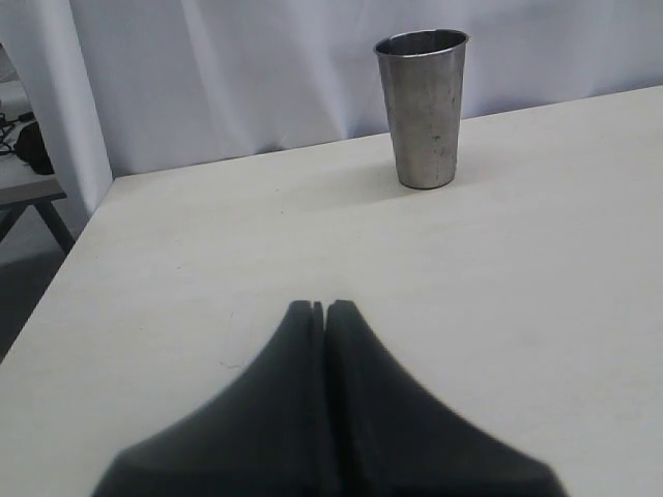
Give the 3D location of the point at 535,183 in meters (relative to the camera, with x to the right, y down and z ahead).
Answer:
(0.203, -0.041, 0.507)

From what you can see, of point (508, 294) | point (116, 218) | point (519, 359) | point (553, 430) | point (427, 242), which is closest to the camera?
point (553, 430)

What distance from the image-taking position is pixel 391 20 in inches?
23.95

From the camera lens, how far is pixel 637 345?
1.070 feet

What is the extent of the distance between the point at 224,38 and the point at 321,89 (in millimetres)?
129

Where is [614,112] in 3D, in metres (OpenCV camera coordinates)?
(0.337, -0.133, 0.609)

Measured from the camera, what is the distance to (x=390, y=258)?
44.4cm

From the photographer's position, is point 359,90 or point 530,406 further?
point 359,90

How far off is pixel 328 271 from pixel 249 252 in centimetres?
9.0

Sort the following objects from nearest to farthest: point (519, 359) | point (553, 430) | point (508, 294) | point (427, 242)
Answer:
point (553, 430)
point (519, 359)
point (508, 294)
point (427, 242)

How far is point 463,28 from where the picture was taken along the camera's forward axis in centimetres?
62.1

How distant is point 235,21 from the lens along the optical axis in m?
0.592

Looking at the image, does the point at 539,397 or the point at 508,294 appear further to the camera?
the point at 508,294

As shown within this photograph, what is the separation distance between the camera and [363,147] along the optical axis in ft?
2.113

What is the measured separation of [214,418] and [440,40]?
0.515 meters

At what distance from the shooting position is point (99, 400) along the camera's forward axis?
1.190 feet

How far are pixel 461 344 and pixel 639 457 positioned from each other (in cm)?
11.6

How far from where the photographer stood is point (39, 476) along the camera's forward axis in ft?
1.042

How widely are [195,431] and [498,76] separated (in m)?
0.671

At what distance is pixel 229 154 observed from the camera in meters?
0.681

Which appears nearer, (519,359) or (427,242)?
(519,359)

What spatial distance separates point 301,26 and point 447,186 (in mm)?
256

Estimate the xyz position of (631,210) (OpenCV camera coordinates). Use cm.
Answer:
(26.0, -1.2, 44.4)
